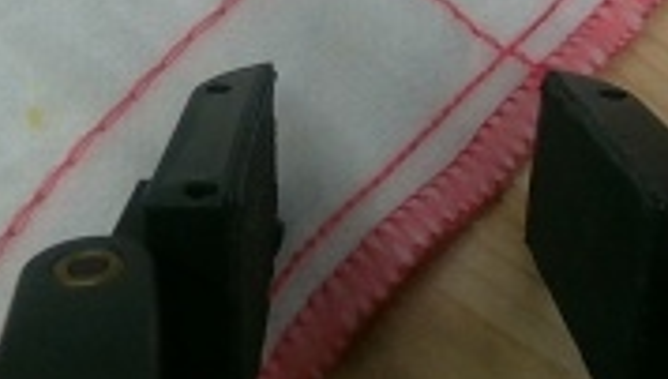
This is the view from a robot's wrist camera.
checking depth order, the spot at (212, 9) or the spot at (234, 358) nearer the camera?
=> The closer one is the spot at (234, 358).
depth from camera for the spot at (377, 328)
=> Roughly 11 centimeters.
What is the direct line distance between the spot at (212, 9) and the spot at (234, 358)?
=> Looks like 7 centimeters.
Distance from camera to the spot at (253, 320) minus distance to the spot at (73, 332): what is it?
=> The spot at (253, 320) is farther by 2 centimeters.
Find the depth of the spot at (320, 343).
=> 11 centimeters or so.
